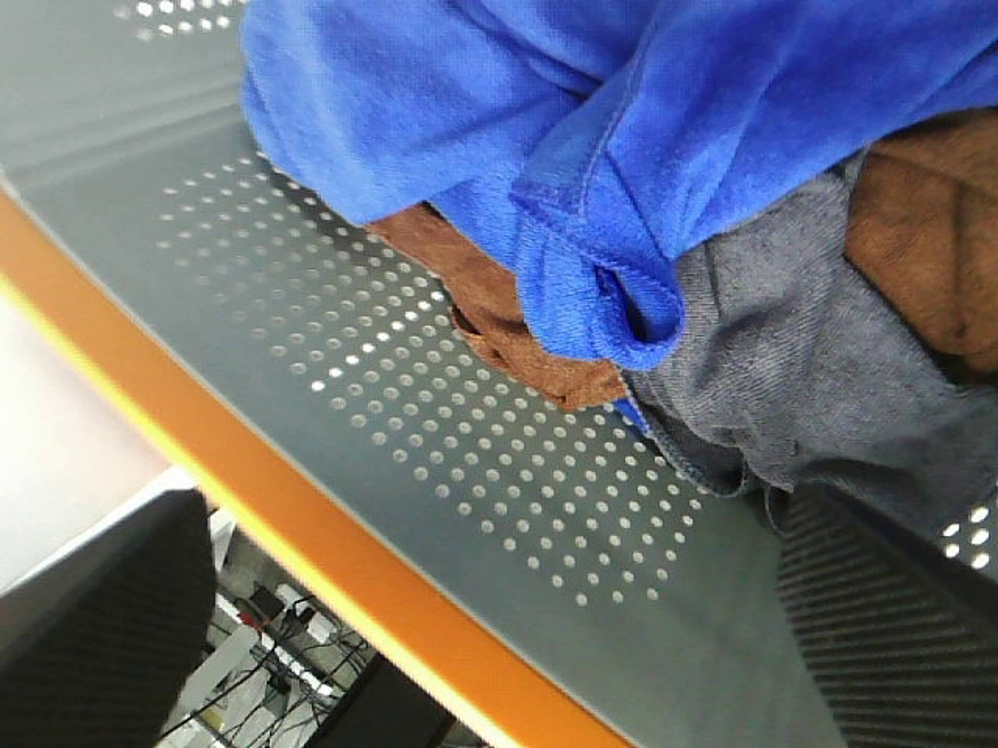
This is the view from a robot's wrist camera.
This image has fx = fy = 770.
Should the gripper move down or up in the image to stay away from the towel @ (624, 108)?
Answer:
down
Which way in the image, up or down, should the robot move the grey basket @ (467, 466) to put it at the towel @ (624, 108)?
Answer:
up
Tell me whether the towel @ (624, 108) is left or right of the grey basket @ (467, 466) in the image.
Answer:
right
hey, in this photo is the brown cloth @ (499, 312) on the left or right side of the grey cloth @ (778, 376)?
Answer:
left
If the brown cloth @ (499, 312) stays put, does the towel @ (624, 108) need a nudge closer to the camera or farther from the camera to meet it?
Answer:
farther
